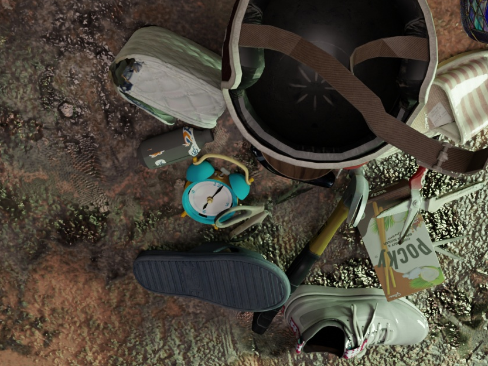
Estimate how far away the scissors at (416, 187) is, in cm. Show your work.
Edges: (381, 220), (485, 148)
Actual size across the line of sight ≈ 19.5 cm
Size in the image = √((485 - 381)² + (220 - 148)²) = 126 px
Focal length ≈ 540 px
Depth = focal length · actual size / size in the image = 540 · 19.5 / 126 = 83.6 cm
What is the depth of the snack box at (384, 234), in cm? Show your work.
Edges: (376, 190), (416, 291)
Actual size across the line of sight ≈ 17.7 cm
Size in the image = √((416 - 376)² + (291 - 190)²) = 109 px
Depth = focal length · actual size / size in the image = 540 · 17.7 / 109 = 87.7 cm
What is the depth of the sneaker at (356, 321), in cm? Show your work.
Edges: (284, 318), (428, 326)
Actual size across the line of sight ≈ 24.0 cm
Size in the image = √((428 - 284)² + (326 - 318)²) = 144 px
Depth = focal length · actual size / size in the image = 540 · 24.0 / 144 = 90.0 cm
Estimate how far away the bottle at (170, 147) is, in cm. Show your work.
Edges: (139, 157), (213, 133)
Actual size across the line of sight ≈ 11.3 cm
Size in the image = √((213 - 139)² + (157 - 133)²) = 78 px
Depth = focal length · actual size / size in the image = 540 · 11.3 / 78 = 78.2 cm
